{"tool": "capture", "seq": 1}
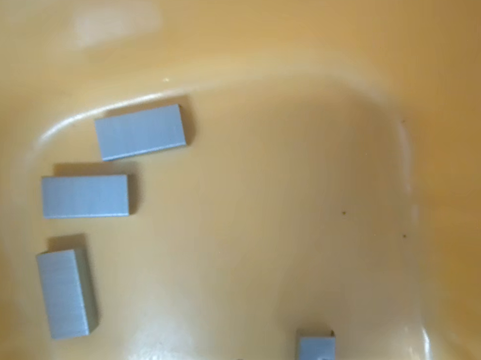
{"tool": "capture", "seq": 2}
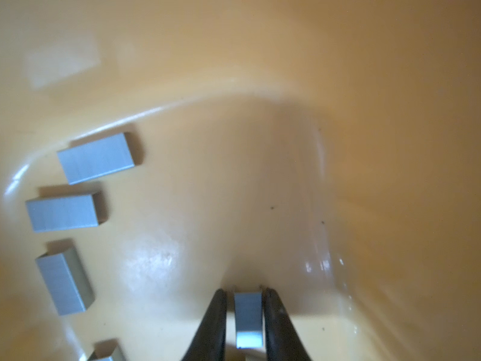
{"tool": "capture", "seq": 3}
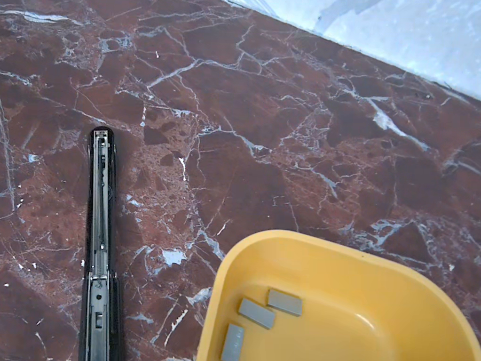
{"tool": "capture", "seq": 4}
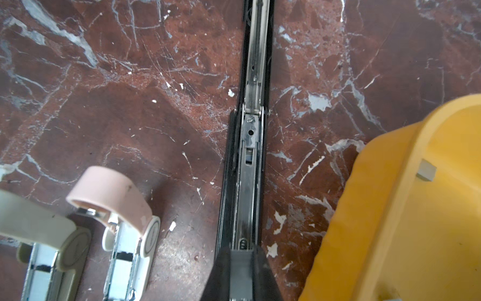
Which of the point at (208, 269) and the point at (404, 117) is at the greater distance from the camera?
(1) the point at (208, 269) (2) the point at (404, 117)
(2) the point at (404, 117)
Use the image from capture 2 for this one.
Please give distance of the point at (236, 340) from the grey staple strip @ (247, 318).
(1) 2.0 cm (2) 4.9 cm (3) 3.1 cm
(1) 2.0 cm
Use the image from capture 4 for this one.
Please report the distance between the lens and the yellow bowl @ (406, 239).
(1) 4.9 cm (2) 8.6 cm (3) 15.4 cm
(3) 15.4 cm
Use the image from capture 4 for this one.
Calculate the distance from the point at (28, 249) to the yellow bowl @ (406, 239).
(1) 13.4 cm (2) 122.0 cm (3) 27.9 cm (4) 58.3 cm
(3) 27.9 cm
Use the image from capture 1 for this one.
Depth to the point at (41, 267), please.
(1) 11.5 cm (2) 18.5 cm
(1) 11.5 cm
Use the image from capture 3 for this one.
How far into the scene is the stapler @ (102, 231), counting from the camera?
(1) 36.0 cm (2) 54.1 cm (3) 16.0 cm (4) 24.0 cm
(4) 24.0 cm
